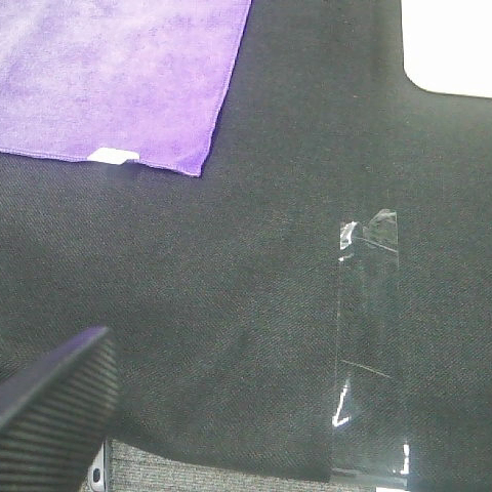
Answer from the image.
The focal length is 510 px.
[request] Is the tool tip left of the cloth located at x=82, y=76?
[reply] No
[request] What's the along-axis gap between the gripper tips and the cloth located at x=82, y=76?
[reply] Around 39.0 centimetres to go.
